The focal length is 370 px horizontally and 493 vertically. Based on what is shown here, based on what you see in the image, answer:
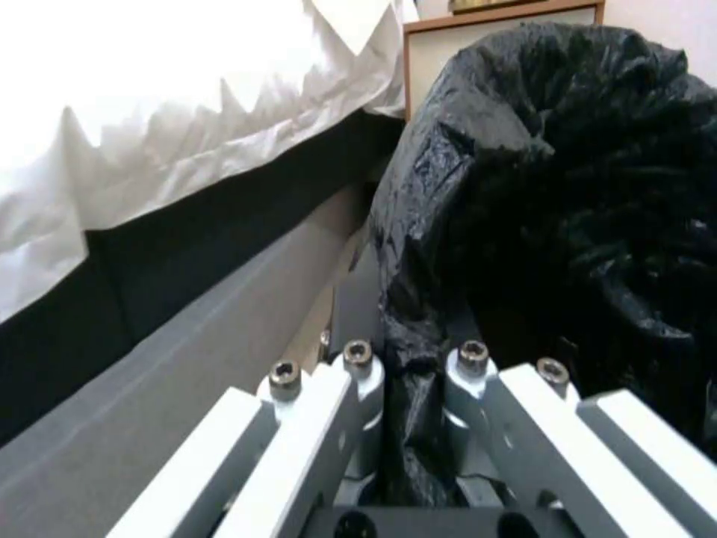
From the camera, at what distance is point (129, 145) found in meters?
0.37

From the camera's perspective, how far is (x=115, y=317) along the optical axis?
432mm

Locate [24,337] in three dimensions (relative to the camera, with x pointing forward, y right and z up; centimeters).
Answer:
(35.6, -32.6, -5.0)

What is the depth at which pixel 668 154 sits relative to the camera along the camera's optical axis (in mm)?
147

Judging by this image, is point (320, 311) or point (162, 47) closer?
point (162, 47)

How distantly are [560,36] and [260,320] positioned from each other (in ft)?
1.88

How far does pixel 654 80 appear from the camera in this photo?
0.459ft

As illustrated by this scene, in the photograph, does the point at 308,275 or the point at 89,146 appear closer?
the point at 89,146

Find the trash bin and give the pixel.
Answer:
[553,172]

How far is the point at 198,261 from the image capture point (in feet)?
1.72

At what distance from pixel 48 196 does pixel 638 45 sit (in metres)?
0.41

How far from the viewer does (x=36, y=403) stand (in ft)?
1.22

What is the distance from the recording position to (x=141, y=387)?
1.431 ft

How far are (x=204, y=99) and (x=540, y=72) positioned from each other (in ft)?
1.34

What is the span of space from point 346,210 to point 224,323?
0.56m

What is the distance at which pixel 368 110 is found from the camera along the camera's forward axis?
34.79 inches

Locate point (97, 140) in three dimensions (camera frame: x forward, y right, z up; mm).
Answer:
(341, -244, 91)

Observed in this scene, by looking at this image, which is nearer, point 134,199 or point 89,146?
point 89,146
